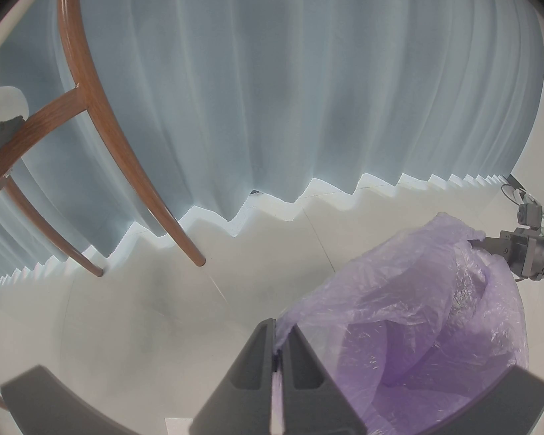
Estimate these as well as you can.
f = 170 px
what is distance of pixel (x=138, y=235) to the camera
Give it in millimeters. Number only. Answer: 472
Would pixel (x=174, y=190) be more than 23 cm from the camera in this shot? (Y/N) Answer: Y
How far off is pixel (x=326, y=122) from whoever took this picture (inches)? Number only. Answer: 16.5
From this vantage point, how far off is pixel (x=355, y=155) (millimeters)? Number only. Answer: 437
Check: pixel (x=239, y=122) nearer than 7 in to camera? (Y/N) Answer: N
